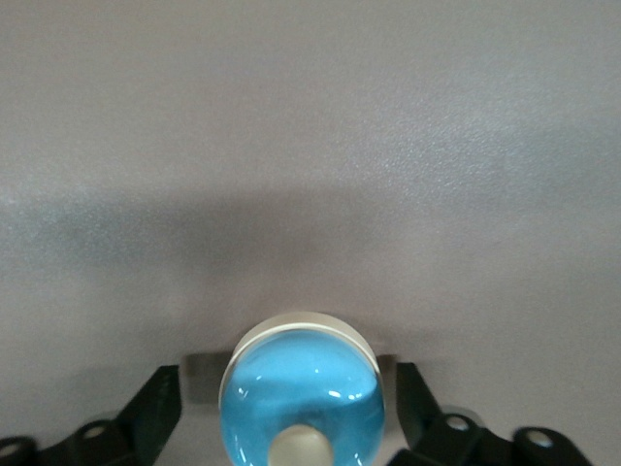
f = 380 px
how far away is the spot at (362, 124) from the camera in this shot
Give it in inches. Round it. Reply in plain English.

Close to 6 inches.

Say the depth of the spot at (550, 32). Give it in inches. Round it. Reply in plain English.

That's 6 inches.

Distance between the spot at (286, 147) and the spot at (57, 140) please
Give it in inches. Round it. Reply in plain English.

That's roughly 3 inches.

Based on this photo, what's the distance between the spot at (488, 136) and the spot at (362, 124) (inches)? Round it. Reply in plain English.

Best guess: 2 inches.

